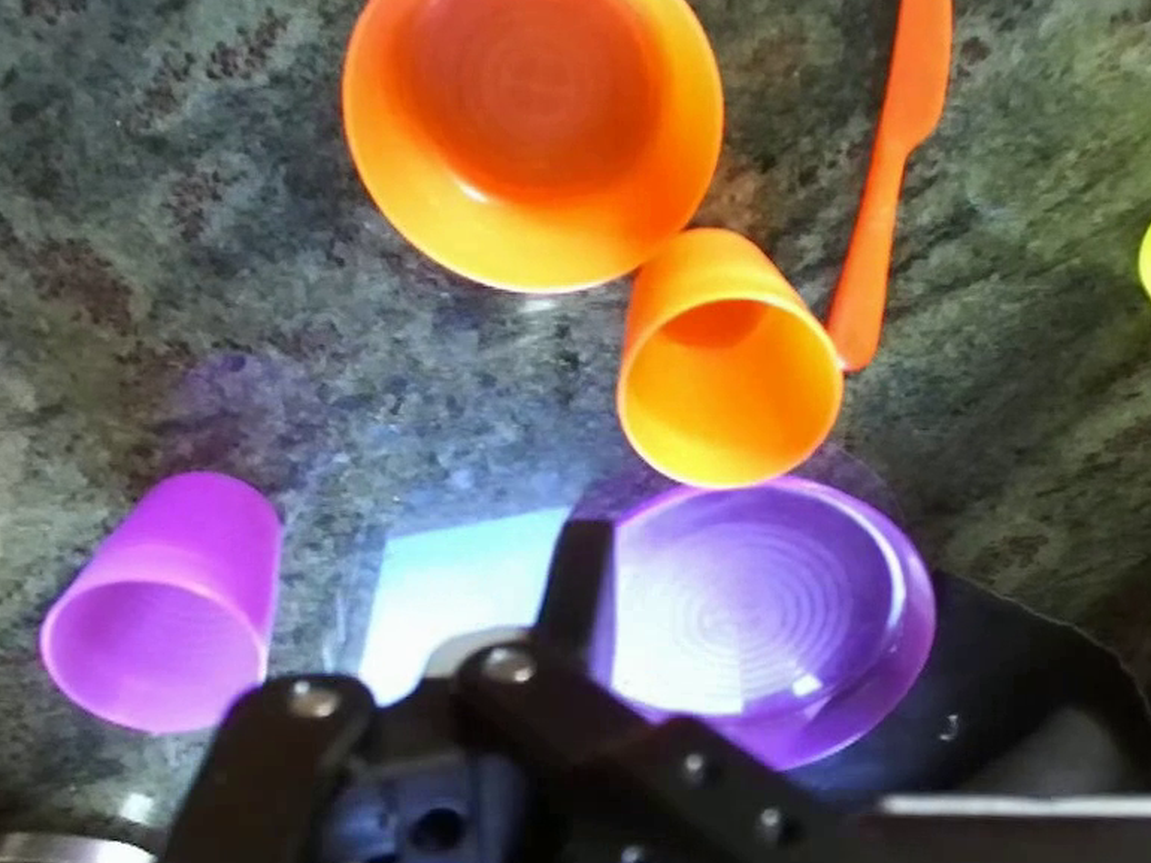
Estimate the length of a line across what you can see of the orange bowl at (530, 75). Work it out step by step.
Physical size ≈ 12.1 cm
Edges: (342, 105), (721, 105)
Size in pixels = 721 - 342 = 379 px
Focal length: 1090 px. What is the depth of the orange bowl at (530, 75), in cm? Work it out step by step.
Depth = focal length * physical size / size in pixels = 1090 * 12.1 / 379 = 34.8 cm
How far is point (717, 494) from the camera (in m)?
0.487
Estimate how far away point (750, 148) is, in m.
0.413
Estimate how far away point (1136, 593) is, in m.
0.562
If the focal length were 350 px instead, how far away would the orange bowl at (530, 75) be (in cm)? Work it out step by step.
Depth = focal length * physical size / size in pixels = 350 * 12.1 / 379 = 11.2 cm
